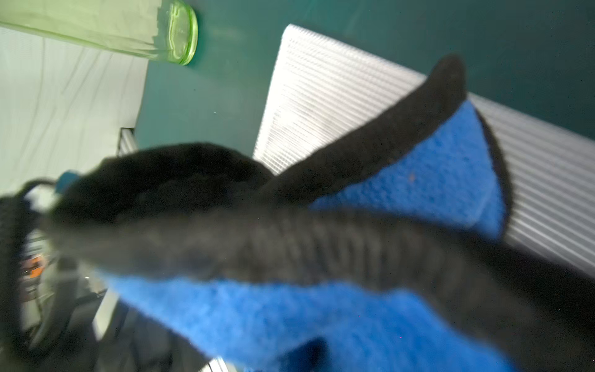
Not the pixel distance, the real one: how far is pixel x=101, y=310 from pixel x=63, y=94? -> About 39.5 centimetres.
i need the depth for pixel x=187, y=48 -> Approximately 23.8 centimetres.
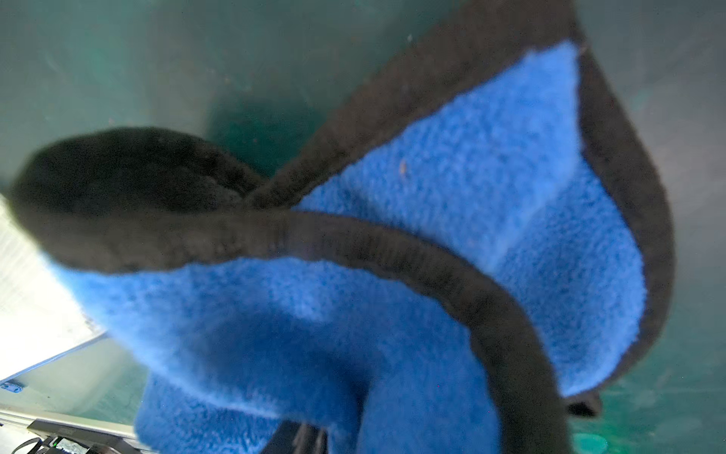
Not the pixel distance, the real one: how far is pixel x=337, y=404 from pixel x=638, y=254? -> About 9.5 centimetres.
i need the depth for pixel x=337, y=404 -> Approximately 8.0 centimetres.
